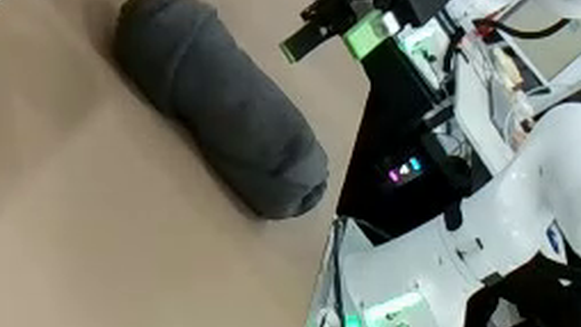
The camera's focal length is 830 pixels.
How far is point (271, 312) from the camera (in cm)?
61.1
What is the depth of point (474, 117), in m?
2.248
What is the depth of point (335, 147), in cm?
89.7
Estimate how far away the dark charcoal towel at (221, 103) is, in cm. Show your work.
Actual span ≈ 6.9 cm
Opposite edges: (191, 132), (258, 69)
Span in pixels = √((258 - 191)² + (132 - 69)²) = 92 px
Distance from the camera = focal length × actual span / span in pixels = 830 × 6.9 / 92 = 62.2 cm
